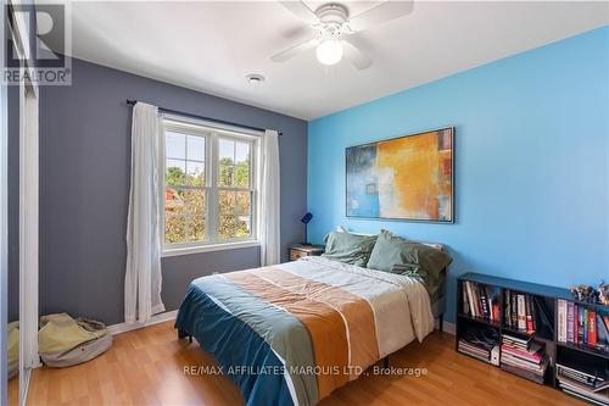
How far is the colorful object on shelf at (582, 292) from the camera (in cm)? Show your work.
Endpoints: (570, 291), (599, 294)
Real span ~ 20.3 cm
Span in the image = sqrt((599 - 570)**2 + (294 - 291)**2) = 29 px
Focal length ~ 280 px
Distance from the camera = focal length * real span / span in the image = 280 * 20.3 / 29 = 196.0 cm
